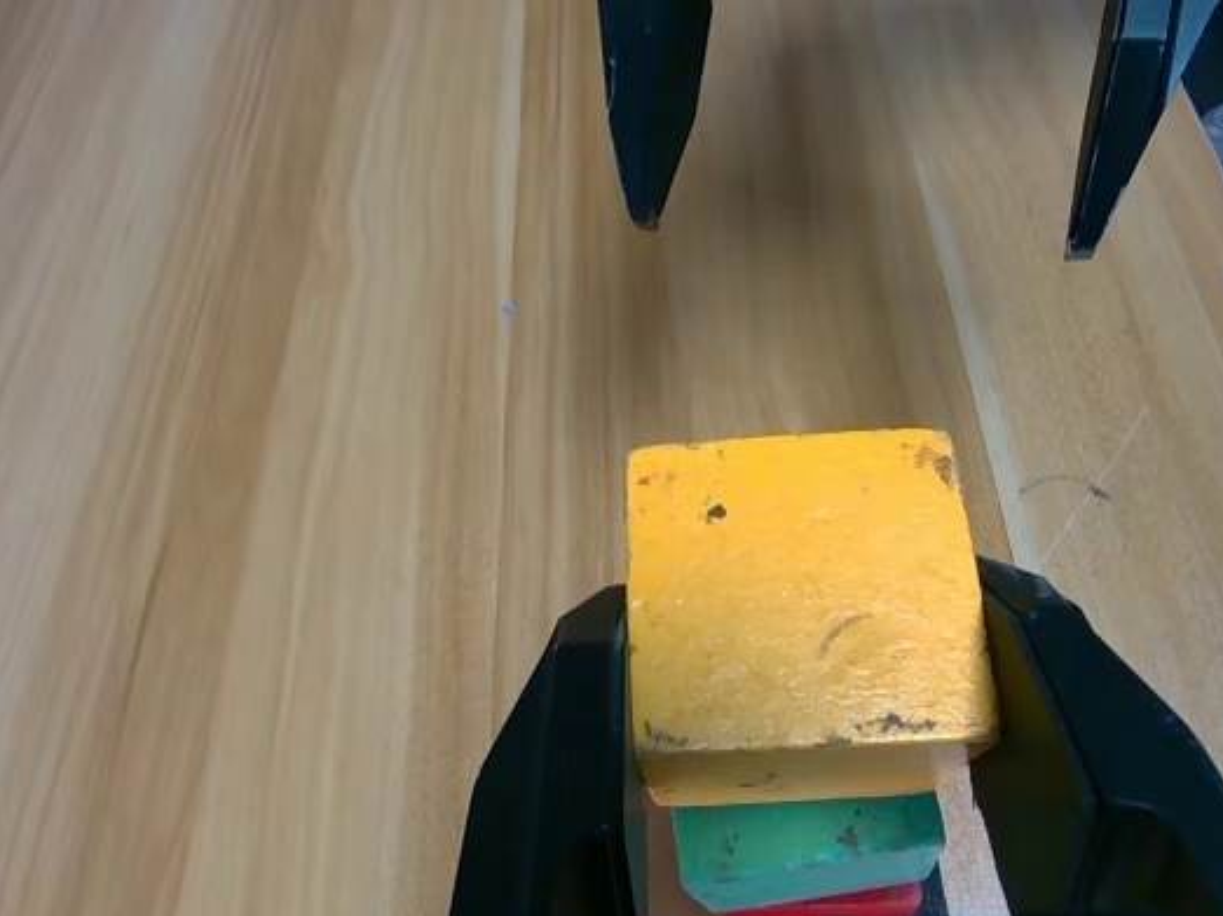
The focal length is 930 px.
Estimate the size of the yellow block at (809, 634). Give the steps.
Actual span: about 4.4 cm
Edge pixels: (797, 435), (819, 798)
Span in pixels = sqrt((819 - 797)^2 + (798 - 435)^2) = 364 px
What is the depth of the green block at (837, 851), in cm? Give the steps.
Actual span: about 3.9 cm
Edge pixels: (680, 862), (942, 845)
Span in pixels = sqrt((942 - 680)^2 + (862 - 845)^2) = 263 px
Depth = focal length * actual span / span in pixels = 930 * 3.9 / 263 = 13.8 cm
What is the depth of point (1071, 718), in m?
0.085
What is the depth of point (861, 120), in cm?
31.6
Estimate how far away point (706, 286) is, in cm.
29.2
